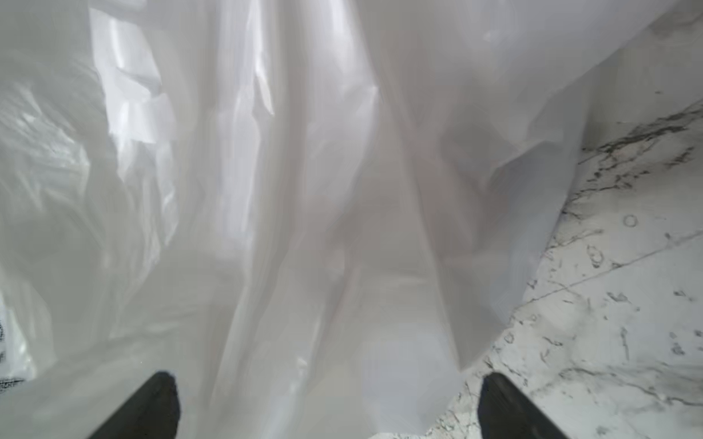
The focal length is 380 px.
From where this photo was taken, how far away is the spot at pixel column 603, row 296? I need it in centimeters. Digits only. 20.4
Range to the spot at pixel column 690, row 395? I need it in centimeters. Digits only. 18.2
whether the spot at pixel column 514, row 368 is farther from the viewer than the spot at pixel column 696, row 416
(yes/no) yes
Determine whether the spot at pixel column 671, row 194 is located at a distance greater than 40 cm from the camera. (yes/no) no
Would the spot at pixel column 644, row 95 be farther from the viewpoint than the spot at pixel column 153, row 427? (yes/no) yes
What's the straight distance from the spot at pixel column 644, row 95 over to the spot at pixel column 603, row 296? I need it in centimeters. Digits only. 9.6
